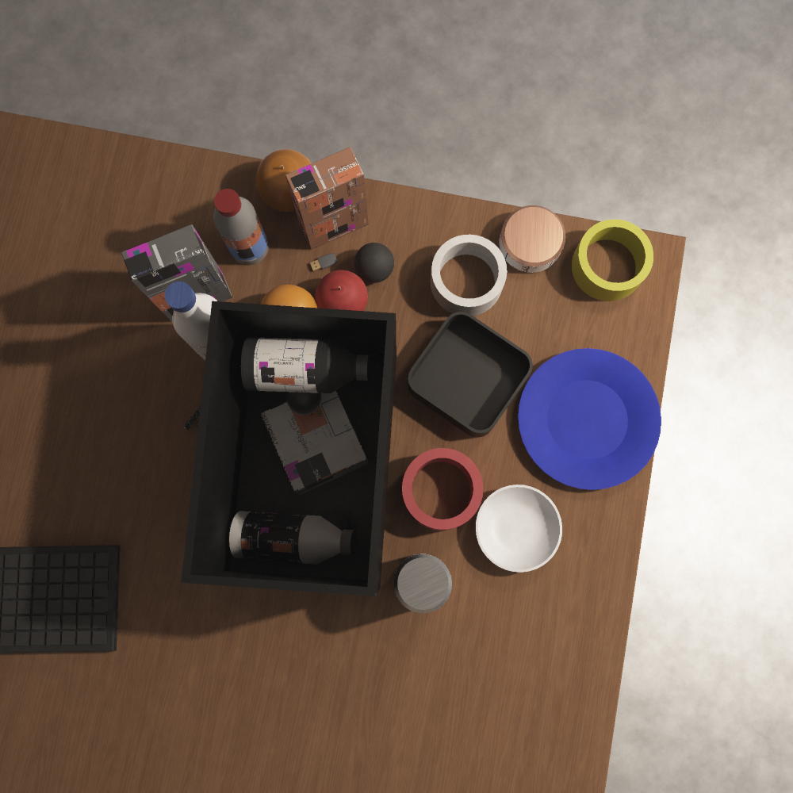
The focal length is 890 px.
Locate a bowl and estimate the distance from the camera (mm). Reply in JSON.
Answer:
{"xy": [519, 528], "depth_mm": 1134}

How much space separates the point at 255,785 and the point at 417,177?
4.391 feet

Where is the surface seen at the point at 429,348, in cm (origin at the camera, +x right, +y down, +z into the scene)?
(4.2, -6.2, 114.0)

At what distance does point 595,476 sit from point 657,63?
1292mm

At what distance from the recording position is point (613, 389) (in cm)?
116.4

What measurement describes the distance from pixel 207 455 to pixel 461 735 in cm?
47.5

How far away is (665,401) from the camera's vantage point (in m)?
1.895

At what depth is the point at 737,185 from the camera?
1980 mm

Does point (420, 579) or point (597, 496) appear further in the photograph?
point (597, 496)

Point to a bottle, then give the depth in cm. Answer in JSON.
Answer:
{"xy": [300, 365], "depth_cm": 101.5}

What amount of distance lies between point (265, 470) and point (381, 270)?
0.300 meters

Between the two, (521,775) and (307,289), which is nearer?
(521,775)

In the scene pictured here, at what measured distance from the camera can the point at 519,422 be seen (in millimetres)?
1144

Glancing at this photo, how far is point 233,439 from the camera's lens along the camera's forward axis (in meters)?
1.090

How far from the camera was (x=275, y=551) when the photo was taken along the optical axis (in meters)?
1.063

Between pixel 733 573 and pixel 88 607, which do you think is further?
pixel 733 573

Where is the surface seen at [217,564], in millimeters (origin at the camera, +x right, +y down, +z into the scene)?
(-211, 197, 1046)

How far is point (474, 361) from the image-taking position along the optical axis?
3.848 feet

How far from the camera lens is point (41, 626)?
110.2cm
